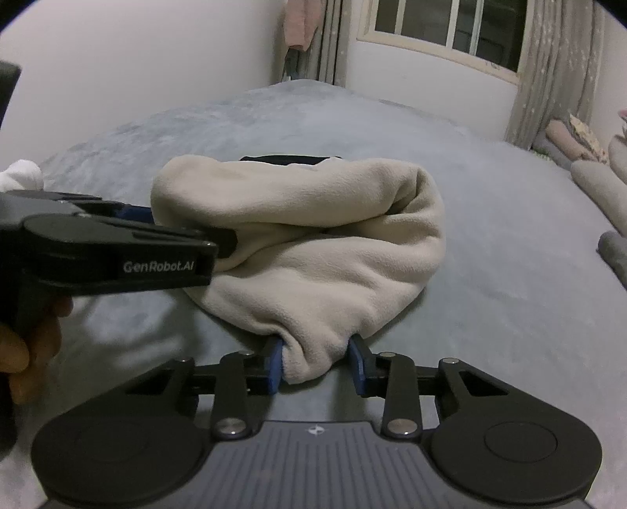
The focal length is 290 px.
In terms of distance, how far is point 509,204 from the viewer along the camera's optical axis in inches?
16.08

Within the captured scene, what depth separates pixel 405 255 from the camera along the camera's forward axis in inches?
6.22

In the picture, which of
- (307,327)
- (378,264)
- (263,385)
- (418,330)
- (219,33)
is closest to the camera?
(263,385)

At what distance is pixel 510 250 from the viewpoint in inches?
11.42

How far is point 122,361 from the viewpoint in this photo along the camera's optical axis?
139 millimetres

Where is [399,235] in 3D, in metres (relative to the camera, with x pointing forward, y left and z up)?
(0.171, -0.051, 0.022)

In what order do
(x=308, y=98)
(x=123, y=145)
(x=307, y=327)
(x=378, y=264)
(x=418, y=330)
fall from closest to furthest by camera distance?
(x=307, y=327)
(x=378, y=264)
(x=418, y=330)
(x=123, y=145)
(x=308, y=98)

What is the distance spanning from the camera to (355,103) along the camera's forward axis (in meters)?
0.954

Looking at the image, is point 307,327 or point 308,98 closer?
point 307,327

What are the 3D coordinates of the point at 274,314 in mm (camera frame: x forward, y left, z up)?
(133, 19, -20)

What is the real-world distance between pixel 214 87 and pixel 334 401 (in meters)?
1.934

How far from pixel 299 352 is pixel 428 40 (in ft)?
8.625

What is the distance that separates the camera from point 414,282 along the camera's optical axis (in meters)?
0.160

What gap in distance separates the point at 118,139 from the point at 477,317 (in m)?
0.630

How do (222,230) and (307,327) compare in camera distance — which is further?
(222,230)

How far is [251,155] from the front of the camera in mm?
394

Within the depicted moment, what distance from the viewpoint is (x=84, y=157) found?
0.366 m

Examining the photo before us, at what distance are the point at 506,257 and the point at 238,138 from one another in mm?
445

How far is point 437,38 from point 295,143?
7.499ft

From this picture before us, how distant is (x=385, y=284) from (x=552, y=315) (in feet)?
0.662

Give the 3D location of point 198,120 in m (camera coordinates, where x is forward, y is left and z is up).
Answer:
(0.542, 0.259, 0.332)

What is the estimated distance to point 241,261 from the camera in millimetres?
158

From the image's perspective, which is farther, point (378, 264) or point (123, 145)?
point (123, 145)
